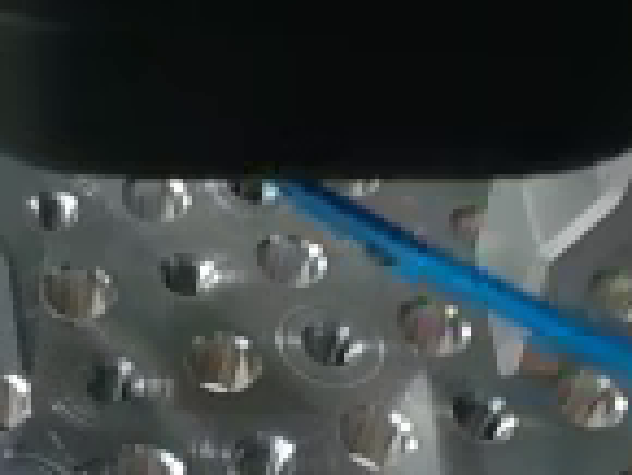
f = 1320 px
Looking through the camera, the surface at (612,294) is about 18.1 cm away.
The direct distance between the surface at (132,189) and the surface at (547,206) works out to 5.5 cm.
The surface at (102,206) and the surface at (298,376) sit about 3.5 cm from each other.
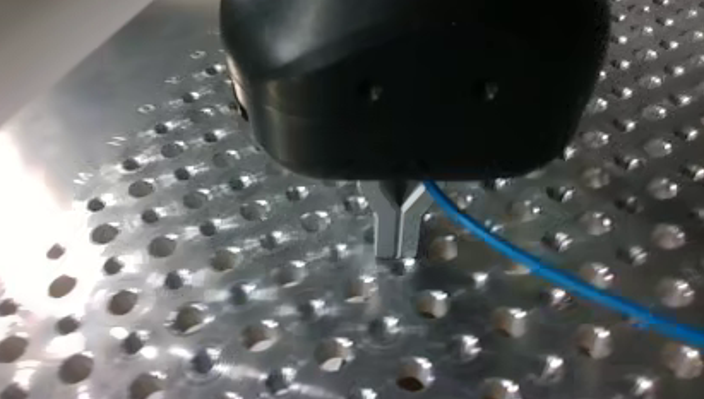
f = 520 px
Looking through the camera, the surface at (336,351) is about 12.6 cm away.
The direct distance between the surface at (160,127) and the surface at (638,81) works out to 17.9 cm.
The surface at (105,333) and the surface at (495,339) sit about 9.8 cm from each other.
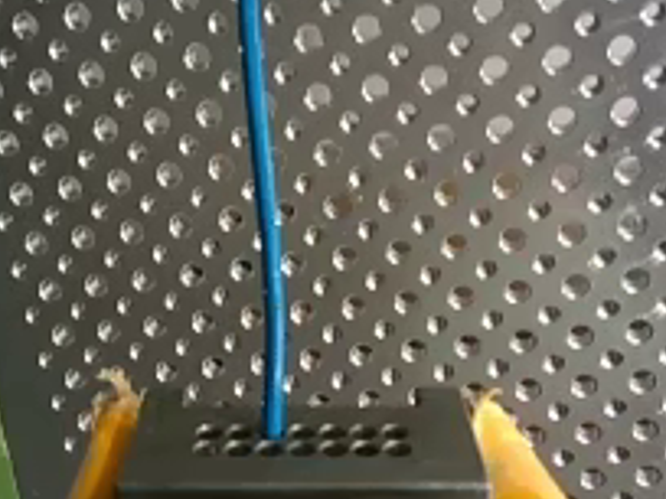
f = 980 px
Looking through the camera, the surface at (497,393) is about 37.3 cm away.
The direct distance between the surface at (510,282) and the surface at (155,21) works out to 15.6 cm.
The surface at (217,252) and the surface at (530,422) sit about 13.6 cm from each other.
